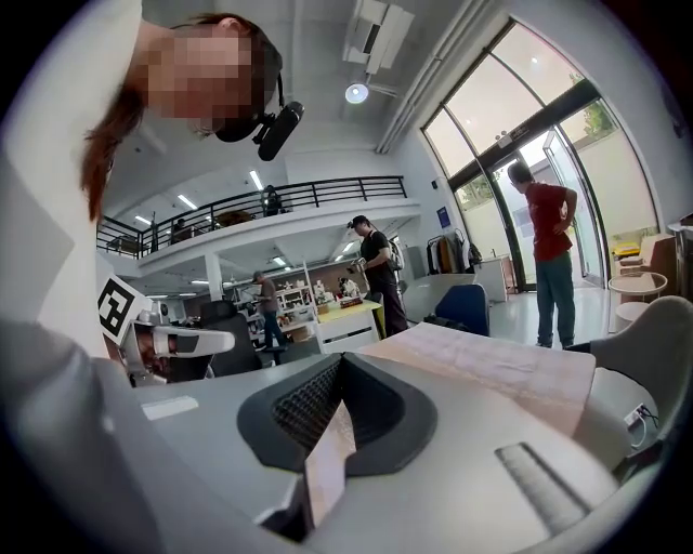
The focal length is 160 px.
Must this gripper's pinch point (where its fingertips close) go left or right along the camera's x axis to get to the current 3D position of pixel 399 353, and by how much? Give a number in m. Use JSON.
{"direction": "right", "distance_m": 0.215}

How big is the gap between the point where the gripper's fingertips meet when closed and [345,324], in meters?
0.899

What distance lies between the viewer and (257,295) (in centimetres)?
308.8

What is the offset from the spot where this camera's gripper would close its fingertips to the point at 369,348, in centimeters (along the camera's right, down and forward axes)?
(11.8, 27.8, 57.6)

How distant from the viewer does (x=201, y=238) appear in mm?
2978

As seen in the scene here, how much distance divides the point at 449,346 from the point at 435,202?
414.1cm

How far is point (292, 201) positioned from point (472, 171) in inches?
165.61

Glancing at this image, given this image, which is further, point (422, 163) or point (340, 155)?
point (340, 155)

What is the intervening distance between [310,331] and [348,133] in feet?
19.828

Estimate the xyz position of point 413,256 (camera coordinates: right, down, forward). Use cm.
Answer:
(199.7, -50.2, 455.4)

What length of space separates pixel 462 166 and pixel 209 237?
5855mm

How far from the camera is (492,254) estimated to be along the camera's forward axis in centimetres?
271.5

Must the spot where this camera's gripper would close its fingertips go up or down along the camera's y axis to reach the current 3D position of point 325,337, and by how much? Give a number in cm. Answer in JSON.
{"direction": "down", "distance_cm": 32.2}

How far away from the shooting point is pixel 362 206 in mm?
3773

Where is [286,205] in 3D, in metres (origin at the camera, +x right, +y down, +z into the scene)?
(-1.505, -1.795, 3.937)

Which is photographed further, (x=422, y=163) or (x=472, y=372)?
(x=422, y=163)

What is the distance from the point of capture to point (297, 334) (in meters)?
4.006

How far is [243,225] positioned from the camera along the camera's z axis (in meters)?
3.176

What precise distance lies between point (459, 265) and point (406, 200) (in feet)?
7.307

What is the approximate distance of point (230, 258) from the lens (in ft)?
15.213

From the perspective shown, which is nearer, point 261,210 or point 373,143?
point 261,210

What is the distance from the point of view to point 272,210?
12.355 feet

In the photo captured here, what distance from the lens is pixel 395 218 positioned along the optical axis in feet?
13.525

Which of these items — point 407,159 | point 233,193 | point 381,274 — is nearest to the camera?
point 381,274

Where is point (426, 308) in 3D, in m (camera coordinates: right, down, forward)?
(1.666, 0.712, 3.111)

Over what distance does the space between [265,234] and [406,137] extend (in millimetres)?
4630

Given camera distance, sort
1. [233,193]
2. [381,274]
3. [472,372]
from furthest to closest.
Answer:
[233,193] > [381,274] > [472,372]
